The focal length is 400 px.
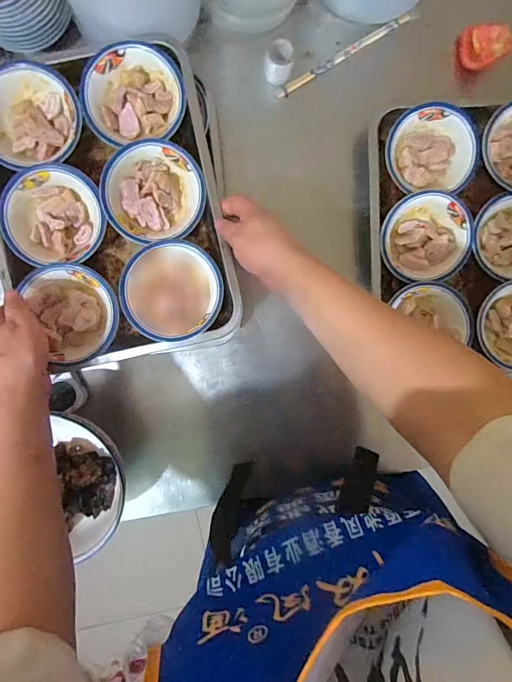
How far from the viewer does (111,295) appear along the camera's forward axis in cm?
49.6

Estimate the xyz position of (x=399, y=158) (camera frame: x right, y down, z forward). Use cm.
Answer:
(20.4, -26.2, 56.0)

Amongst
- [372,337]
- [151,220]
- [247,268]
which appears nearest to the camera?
[372,337]

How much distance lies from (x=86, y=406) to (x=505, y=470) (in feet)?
1.69

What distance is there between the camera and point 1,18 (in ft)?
1.55

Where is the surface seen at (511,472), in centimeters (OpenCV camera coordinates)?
(17.1, 8.8, 27.8)

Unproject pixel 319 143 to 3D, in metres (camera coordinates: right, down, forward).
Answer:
(0.095, -0.298, 0.583)

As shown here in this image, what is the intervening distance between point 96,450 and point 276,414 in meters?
0.27

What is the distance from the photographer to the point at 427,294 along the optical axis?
0.58 metres

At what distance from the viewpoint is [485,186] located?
1.976 ft

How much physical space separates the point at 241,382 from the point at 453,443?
13.14 inches

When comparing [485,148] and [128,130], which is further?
[485,148]

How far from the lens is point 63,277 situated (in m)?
0.49

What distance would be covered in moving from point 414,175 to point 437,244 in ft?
0.34

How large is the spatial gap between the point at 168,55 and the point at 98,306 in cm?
32.8

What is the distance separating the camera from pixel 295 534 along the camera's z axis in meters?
0.34

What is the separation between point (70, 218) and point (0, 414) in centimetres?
25.6

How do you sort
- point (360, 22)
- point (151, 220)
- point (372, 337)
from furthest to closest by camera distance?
1. point (360, 22)
2. point (151, 220)
3. point (372, 337)

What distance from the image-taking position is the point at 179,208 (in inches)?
20.38

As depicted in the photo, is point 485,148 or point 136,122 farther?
point 485,148

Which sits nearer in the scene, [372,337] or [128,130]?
[372,337]

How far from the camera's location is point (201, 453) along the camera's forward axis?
0.62m

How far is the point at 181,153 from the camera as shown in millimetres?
476
